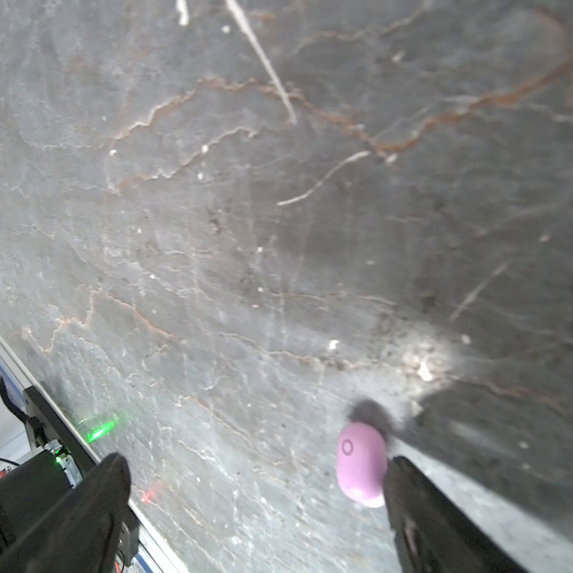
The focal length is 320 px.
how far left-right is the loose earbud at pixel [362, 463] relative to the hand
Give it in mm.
right 35 mm
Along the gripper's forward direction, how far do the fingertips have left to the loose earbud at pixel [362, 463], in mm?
approx. 7 mm
